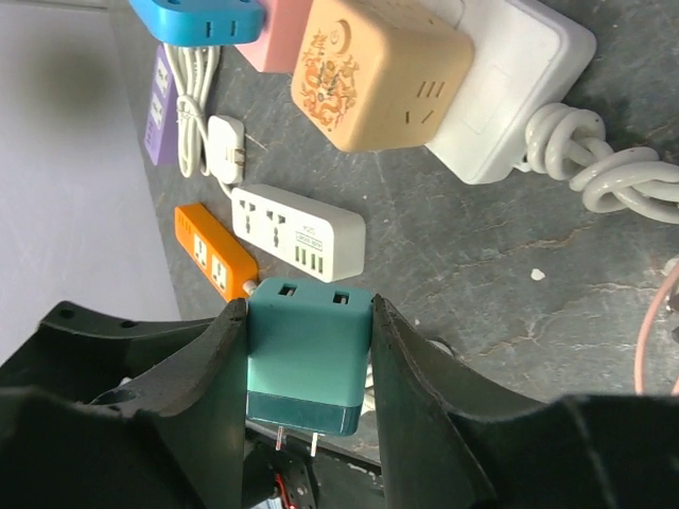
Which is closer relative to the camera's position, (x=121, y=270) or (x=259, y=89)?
(x=259, y=89)

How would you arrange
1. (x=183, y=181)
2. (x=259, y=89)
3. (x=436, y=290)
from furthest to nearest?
(x=183, y=181)
(x=259, y=89)
(x=436, y=290)

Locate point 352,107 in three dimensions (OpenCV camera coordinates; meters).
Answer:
(0.005, -0.063, 0.198)

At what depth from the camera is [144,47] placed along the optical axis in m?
0.633

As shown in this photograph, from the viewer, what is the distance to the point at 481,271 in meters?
0.271

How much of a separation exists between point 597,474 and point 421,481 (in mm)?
43

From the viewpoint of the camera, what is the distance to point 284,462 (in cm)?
51.5

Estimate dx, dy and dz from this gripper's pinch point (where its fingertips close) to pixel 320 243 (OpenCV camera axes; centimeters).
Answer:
(-0.6, -2.6, 18.9)

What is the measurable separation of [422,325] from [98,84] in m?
0.754

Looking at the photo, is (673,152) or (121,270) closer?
(673,152)

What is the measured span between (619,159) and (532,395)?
0.142 meters

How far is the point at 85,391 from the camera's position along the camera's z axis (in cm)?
21.3

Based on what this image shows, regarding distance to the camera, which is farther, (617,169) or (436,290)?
(436,290)

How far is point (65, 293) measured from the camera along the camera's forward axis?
716 millimetres

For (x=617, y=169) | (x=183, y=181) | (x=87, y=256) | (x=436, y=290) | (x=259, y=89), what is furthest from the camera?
(x=87, y=256)

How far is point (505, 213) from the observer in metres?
0.252

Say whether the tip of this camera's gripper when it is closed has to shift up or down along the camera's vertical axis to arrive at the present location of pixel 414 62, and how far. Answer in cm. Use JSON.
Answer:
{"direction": "up", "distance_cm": 9.7}

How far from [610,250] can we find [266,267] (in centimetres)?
33.1

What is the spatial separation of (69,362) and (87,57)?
749 mm

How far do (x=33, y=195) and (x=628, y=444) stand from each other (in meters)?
0.850

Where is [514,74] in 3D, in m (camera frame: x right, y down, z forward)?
(0.075, -0.078, 0.200)

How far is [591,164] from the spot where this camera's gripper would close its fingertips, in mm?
124

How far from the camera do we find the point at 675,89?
184 mm

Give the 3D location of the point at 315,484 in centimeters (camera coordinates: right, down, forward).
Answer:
(-2.6, 24.2, 47.9)

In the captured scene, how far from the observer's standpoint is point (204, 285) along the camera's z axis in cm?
63.5

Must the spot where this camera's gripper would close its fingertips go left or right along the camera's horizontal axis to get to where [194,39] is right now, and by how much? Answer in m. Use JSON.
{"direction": "left", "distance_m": 0.060}

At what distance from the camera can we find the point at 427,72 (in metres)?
0.199
